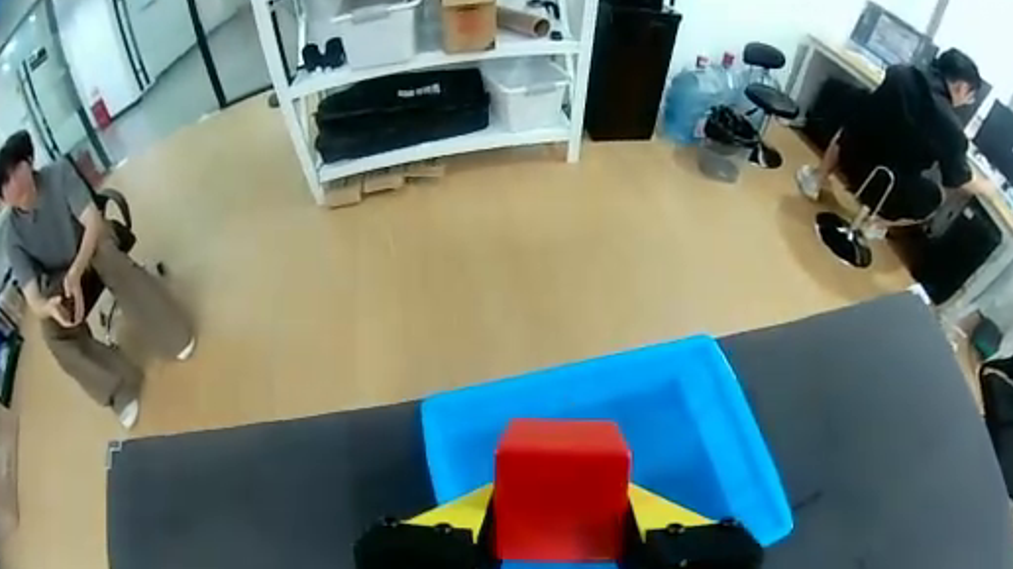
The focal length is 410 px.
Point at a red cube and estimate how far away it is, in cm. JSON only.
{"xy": [560, 495], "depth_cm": 9.9}
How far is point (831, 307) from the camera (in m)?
1.441
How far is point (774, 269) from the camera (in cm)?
150.9
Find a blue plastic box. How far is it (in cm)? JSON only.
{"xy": [678, 403], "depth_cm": 35.4}
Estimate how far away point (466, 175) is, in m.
1.609
